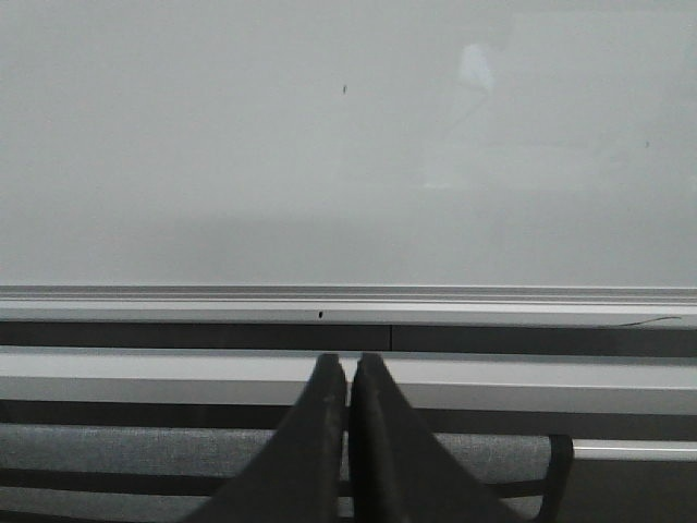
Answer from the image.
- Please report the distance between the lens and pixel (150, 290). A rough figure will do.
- 25 cm
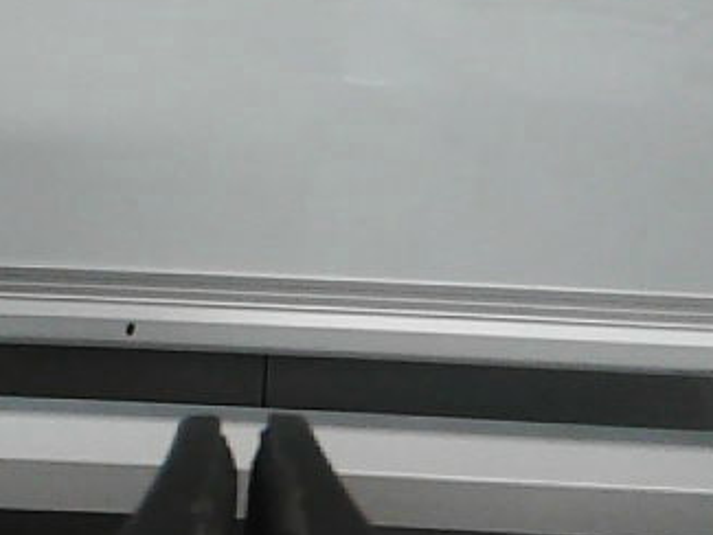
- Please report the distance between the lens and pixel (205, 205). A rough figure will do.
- 23 cm
